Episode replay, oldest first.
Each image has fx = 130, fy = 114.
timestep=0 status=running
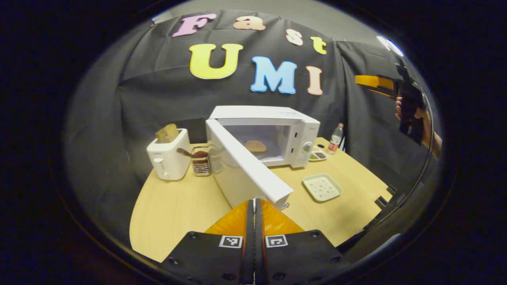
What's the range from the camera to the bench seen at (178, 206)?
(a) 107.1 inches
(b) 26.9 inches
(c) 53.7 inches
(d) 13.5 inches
(d) 13.5 inches
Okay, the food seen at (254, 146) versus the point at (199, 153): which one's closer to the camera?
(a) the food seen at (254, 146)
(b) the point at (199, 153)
(b) the point at (199, 153)
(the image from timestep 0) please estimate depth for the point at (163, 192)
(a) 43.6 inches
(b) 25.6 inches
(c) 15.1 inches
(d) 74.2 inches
(c) 15.1 inches
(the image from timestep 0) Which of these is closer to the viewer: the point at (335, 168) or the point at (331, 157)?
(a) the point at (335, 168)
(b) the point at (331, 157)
(a) the point at (335, 168)
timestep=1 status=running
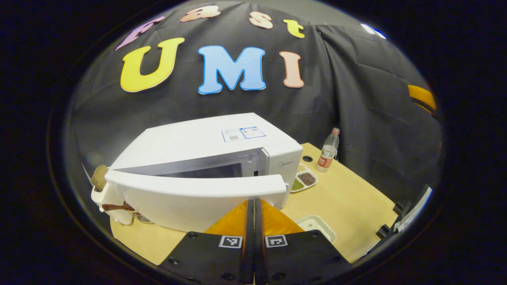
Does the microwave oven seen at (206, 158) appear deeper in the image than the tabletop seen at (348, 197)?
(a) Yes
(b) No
(b) No
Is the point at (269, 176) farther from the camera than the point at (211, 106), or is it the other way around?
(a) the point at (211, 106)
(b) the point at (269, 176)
(a) the point at (211, 106)
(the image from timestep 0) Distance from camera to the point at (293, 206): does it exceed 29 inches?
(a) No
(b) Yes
(a) No
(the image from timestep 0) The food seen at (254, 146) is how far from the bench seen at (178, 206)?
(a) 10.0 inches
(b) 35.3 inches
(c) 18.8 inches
(c) 18.8 inches
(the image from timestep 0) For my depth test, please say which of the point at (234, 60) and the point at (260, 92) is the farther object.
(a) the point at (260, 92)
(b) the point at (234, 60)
(a) the point at (260, 92)
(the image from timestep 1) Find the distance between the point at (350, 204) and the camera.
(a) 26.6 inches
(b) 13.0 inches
(b) 13.0 inches
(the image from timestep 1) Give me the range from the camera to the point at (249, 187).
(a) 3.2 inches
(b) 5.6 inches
(b) 5.6 inches
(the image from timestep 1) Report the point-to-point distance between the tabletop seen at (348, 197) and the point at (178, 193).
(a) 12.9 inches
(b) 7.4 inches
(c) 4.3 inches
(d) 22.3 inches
(d) 22.3 inches
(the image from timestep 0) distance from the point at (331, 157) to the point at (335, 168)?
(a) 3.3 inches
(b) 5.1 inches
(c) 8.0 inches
(b) 5.1 inches
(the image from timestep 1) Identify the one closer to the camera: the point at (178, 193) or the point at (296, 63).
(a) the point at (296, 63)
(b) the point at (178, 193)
(b) the point at (178, 193)
